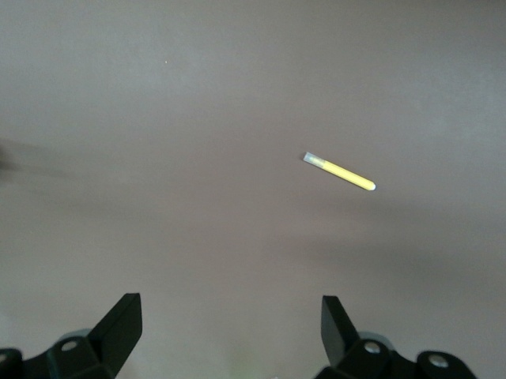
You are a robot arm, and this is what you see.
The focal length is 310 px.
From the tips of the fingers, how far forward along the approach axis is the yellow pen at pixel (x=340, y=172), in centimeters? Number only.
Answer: 37
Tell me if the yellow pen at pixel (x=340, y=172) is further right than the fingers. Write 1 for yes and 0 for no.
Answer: 1
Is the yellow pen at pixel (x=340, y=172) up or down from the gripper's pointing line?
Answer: up
